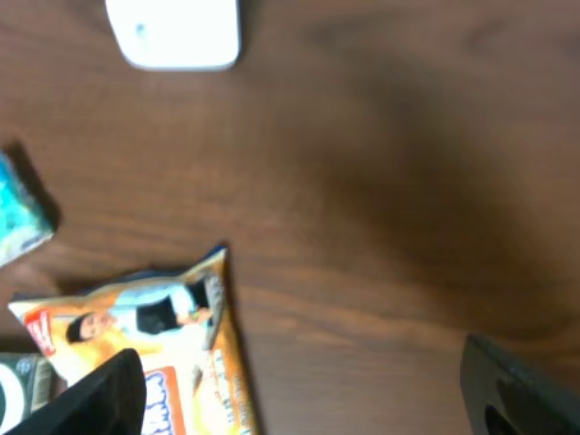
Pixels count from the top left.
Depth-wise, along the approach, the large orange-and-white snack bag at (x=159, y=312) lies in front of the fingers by 14 cm.
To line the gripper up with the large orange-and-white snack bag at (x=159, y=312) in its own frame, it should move 8 cm to the left and 8 cm down.
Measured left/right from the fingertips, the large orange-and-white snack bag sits 8 cm to the left.
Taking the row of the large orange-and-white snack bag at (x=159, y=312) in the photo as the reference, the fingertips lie below it.
